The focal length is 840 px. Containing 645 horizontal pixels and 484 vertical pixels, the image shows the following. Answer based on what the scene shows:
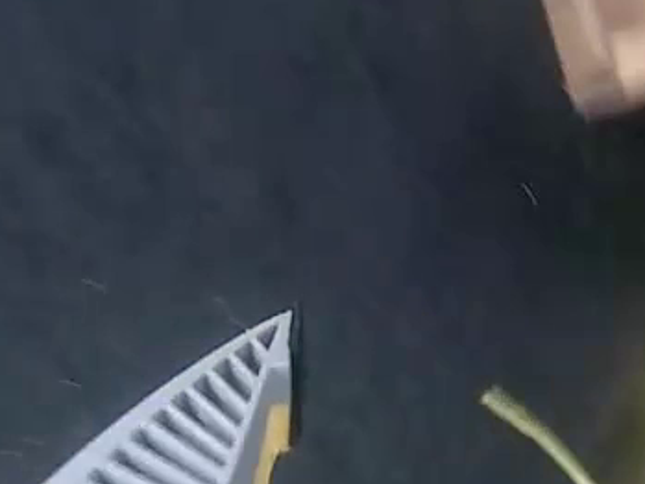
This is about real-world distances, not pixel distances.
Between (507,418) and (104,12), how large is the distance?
4.80 inches

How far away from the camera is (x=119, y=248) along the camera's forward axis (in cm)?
18.6

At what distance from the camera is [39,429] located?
19.2 cm

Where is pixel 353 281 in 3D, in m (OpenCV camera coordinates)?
(0.007, 0.008, 0.178)

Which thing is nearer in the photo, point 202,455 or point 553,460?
point 202,455

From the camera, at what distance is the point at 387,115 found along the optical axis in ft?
0.57

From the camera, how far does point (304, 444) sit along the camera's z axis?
0.18 m

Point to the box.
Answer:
(592, 82)

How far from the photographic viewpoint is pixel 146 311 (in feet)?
0.61

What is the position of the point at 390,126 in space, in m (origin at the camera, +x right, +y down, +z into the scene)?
(0.014, -0.024, 0.175)

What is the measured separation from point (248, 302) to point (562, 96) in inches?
3.10

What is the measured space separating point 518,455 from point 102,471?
10.0cm

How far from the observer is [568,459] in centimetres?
17.2

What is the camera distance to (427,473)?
17.8 centimetres

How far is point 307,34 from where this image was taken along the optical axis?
177 mm

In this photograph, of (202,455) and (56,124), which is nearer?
(202,455)

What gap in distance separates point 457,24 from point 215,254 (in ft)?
0.23
